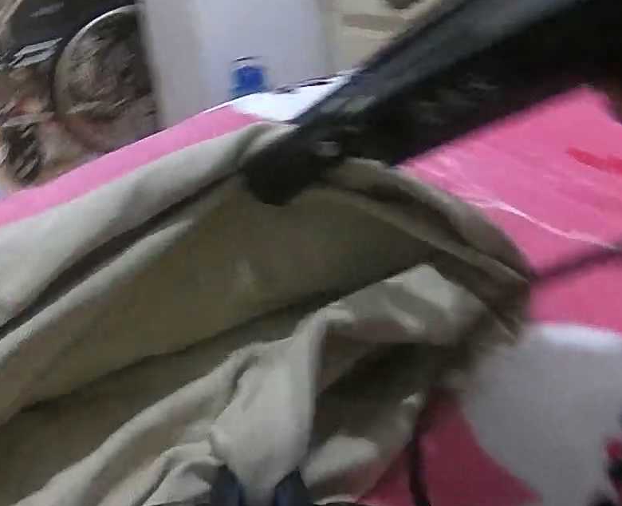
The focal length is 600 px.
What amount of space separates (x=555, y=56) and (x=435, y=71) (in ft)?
0.09

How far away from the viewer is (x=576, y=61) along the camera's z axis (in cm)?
11.6

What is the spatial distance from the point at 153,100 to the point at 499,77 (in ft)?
6.18

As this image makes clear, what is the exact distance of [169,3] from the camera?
4.961 feet

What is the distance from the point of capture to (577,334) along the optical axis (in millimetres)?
239

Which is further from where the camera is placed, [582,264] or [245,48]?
[245,48]

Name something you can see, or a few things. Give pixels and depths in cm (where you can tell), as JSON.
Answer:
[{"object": "beige garment", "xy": [59, 306]}, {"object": "pink flowered bedspread", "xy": [620, 290], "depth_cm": 26.4}]

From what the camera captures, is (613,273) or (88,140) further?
(88,140)

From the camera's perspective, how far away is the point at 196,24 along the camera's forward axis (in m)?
1.47

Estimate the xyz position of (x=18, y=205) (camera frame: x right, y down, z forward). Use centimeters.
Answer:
(-19.5, -3.7, 36.8)

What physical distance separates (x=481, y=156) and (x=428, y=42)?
11.21 inches

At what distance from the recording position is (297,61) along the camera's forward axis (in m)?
1.70

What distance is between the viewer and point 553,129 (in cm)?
46.3

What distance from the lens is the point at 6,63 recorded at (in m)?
1.60

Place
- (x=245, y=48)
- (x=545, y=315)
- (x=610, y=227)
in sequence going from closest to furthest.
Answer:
(x=545, y=315), (x=610, y=227), (x=245, y=48)

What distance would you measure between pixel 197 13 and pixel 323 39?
1.369 feet

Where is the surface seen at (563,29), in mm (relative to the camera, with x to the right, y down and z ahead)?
(54, -49, 114)

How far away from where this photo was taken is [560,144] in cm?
43.3
